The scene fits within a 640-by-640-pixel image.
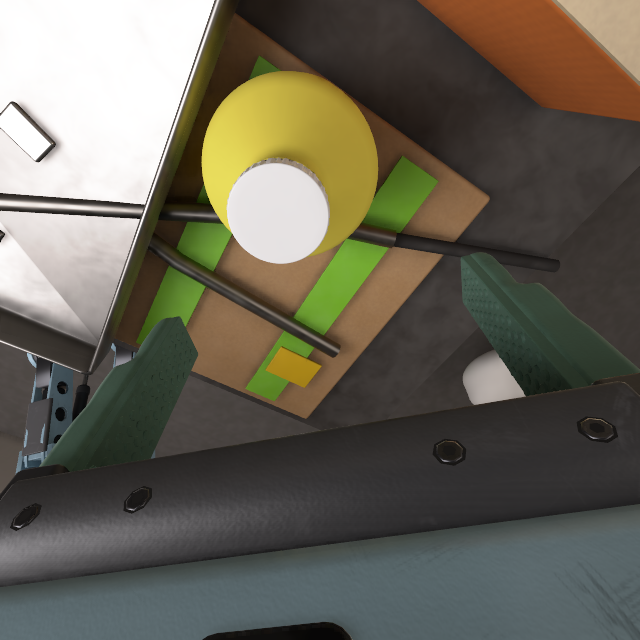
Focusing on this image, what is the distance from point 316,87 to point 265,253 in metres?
0.14

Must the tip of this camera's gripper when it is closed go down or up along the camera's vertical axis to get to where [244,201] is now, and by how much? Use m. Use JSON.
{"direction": "up", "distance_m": 0.070}

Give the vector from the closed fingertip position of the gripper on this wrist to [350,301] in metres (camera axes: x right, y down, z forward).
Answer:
(0.048, -0.025, 0.450)

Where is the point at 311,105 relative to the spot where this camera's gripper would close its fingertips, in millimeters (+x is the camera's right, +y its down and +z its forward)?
(-6, -158, 138)

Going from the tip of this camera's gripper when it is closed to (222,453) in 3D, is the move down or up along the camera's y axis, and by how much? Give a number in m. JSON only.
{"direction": "down", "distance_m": 0.028}

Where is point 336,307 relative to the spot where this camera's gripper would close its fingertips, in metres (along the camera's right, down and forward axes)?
(0.026, -0.015, 0.447)

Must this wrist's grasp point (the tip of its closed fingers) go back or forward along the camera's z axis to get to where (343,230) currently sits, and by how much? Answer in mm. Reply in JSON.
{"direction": "forward", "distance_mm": 194}

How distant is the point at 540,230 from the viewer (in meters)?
0.55

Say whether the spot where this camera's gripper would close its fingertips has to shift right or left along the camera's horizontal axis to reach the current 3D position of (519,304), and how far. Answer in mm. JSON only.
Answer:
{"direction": "right", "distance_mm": 55}

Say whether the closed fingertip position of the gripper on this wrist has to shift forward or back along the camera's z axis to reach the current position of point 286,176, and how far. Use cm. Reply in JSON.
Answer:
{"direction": "forward", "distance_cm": 8.0}

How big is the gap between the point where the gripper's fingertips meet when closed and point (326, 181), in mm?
168

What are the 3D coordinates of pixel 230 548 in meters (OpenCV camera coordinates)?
(-0.012, 0.031, 0.052)

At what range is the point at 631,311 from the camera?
1469 millimetres

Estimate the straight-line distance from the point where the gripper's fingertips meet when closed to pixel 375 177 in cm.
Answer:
22.7

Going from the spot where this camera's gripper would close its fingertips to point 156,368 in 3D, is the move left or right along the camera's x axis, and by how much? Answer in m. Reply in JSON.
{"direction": "left", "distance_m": 0.055}

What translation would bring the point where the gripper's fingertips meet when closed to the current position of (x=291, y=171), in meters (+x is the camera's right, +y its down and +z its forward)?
(-0.017, -0.085, 0.079)

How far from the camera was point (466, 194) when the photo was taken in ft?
1.69

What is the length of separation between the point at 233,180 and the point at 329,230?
3.46 inches

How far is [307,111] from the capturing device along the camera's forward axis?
0.946 ft

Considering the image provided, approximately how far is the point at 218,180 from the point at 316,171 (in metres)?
0.09
